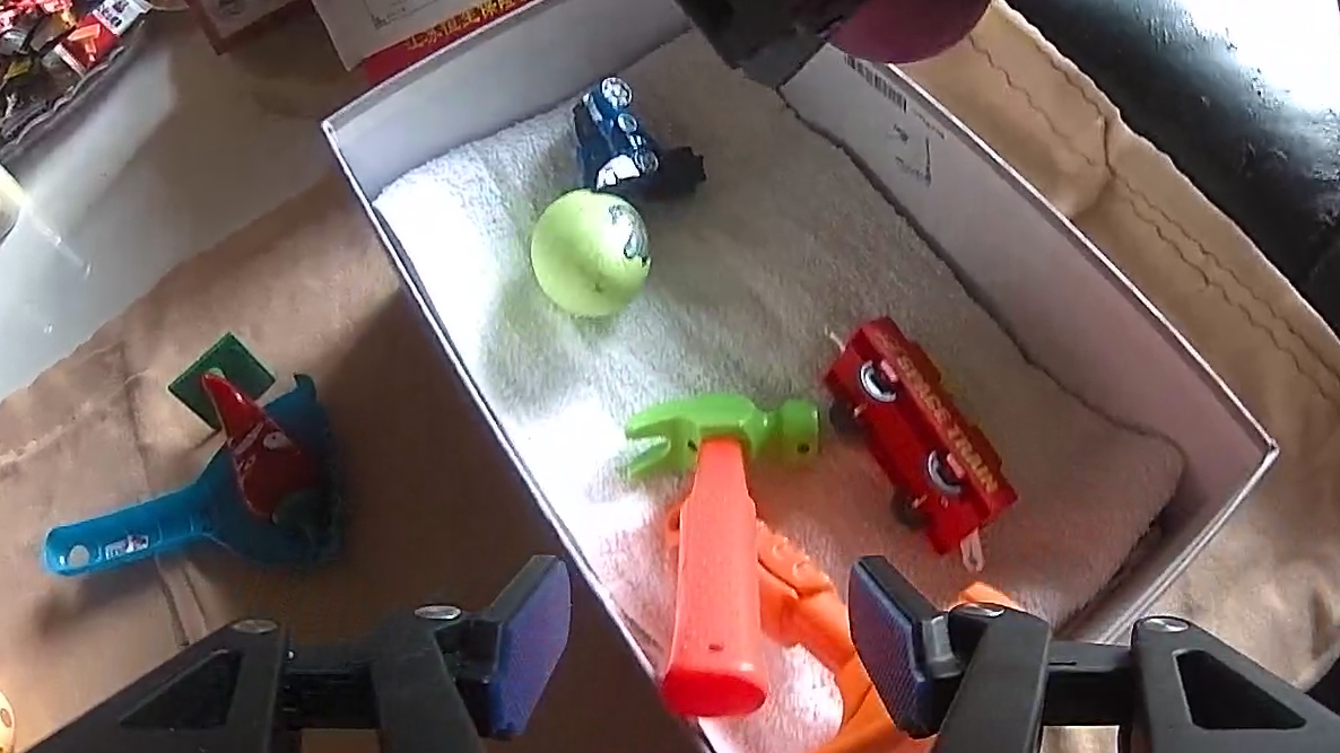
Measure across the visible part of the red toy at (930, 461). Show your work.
Physical span ~ 8.4 cm
Opposite edges: (847, 342), (979, 530)
Span in pixels = sqrt((979 - 847)**2 + (530 - 342)**2) = 230 px
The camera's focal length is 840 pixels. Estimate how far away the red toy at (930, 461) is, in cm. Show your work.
Distance from the camera = focal length * physical span / span in pixels = 840 * 8.4 / 230 = 30.7 cm
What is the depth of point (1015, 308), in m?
0.323
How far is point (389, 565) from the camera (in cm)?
34.2
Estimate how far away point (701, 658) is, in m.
0.198
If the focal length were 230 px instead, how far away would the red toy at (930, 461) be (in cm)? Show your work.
Distance from the camera = focal length * physical span / span in pixels = 230 * 8.4 / 230 = 8.4 cm
